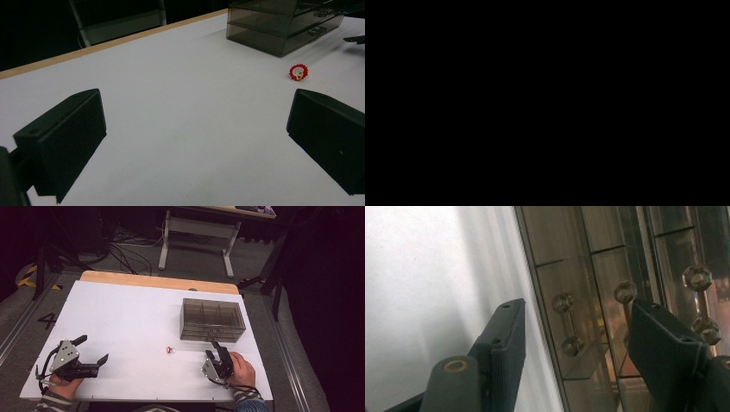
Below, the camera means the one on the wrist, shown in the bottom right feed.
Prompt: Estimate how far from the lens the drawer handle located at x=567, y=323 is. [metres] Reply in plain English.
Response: The z-distance from the camera to the drawer handle located at x=567, y=323 is 0.152 m.

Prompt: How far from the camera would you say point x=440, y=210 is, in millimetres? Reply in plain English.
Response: The distance between the lens and point x=440, y=210 is 102 mm.

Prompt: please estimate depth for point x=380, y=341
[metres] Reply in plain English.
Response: Looking through the camera, point x=380, y=341 is about 0.075 m away.

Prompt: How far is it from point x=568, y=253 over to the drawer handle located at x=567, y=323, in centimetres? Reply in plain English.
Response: The distance separating point x=568, y=253 and the drawer handle located at x=567, y=323 is roughly 4.0 cm.

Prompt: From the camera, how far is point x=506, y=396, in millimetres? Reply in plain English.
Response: Point x=506, y=396 has a depth from the camera of 70 mm.

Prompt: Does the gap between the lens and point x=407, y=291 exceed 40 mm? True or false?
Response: true

